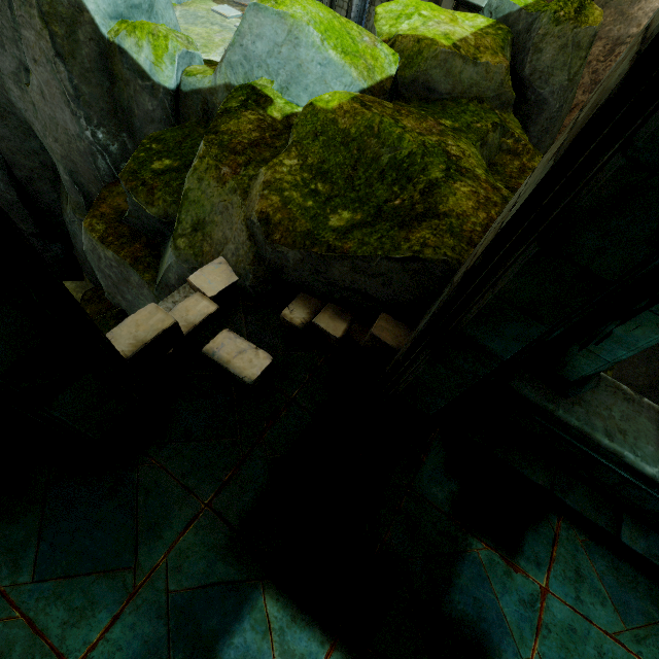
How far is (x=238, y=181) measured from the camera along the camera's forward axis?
368 cm

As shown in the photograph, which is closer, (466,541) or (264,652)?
(264,652)

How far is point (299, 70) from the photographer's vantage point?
4.39 m

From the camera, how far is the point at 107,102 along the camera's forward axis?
16.6ft

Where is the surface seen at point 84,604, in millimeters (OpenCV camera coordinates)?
(-1631, 1837, 2197)

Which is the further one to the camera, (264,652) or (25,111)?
(25,111)

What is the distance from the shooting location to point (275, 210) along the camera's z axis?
132 inches

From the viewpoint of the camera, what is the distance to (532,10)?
232 inches

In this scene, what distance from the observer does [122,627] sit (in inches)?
85.5

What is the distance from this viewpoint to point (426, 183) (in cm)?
337

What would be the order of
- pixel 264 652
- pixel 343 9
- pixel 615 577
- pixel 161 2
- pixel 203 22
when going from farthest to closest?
pixel 203 22
pixel 343 9
pixel 161 2
pixel 615 577
pixel 264 652

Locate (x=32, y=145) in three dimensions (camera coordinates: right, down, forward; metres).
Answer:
(-5.68, -3.52, 6.30)

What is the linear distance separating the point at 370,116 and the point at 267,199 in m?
1.56

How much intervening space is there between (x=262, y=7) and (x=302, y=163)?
2.41 metres

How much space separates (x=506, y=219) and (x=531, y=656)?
3166 millimetres

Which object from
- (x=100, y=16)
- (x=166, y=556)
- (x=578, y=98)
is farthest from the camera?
(x=578, y=98)

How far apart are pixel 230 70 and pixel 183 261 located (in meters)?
3.03

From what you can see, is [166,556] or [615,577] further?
[615,577]

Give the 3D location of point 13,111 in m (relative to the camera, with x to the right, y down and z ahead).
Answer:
(-5.57, -3.84, 5.82)

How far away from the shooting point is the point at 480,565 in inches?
107

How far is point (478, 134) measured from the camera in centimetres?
484

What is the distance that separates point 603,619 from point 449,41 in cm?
734

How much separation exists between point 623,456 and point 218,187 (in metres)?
4.45
